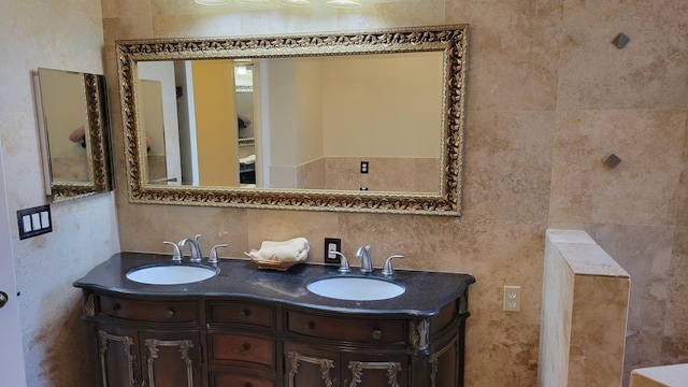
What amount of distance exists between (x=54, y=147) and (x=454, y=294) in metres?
1.91

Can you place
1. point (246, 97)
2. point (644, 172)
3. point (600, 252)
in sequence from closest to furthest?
point (600, 252) < point (644, 172) < point (246, 97)

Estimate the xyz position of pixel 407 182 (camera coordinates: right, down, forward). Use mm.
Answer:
(298, -53, 2211)

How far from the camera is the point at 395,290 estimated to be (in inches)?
82.2

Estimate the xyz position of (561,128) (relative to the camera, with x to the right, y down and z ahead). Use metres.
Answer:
(0.93, -0.28, 2.04)

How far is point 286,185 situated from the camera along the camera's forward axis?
2.37 meters

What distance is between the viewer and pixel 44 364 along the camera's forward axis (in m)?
2.18

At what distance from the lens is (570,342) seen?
143cm

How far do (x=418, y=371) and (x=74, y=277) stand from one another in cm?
171

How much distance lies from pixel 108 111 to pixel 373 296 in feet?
5.45

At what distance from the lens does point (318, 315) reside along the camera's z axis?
185 centimetres

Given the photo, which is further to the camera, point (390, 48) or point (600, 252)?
point (390, 48)

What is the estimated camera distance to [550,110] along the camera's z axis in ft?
6.67

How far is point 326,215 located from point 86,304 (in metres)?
1.16

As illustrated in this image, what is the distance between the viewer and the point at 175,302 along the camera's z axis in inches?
79.6

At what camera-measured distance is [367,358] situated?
184cm

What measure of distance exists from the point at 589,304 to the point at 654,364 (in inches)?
38.4

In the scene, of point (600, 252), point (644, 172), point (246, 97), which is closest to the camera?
point (600, 252)

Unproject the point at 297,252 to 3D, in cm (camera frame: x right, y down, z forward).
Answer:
(-22, 28, 224)

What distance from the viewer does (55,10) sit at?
2.17 metres

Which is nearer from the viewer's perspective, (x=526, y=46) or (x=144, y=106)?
(x=526, y=46)

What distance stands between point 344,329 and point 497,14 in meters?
1.46

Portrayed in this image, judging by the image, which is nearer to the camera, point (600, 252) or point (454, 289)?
point (600, 252)
